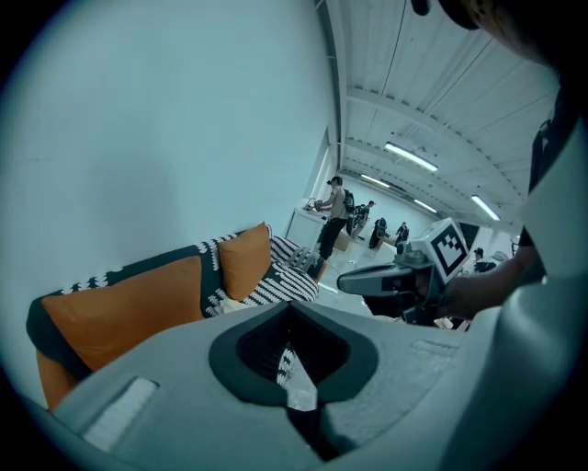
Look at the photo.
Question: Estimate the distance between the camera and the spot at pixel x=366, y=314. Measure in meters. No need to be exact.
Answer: 1.48 m

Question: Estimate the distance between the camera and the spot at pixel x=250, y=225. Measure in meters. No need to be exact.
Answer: 1.10 m

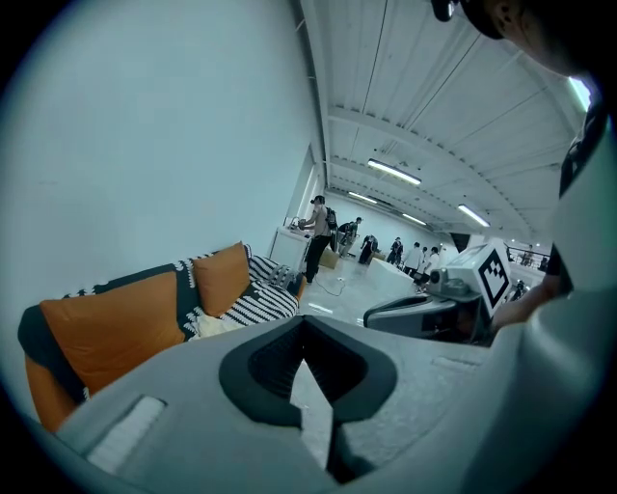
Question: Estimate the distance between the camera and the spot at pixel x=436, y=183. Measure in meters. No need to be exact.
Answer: 2.57 m

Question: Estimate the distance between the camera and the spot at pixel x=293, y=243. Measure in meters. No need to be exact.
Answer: 2.16 m

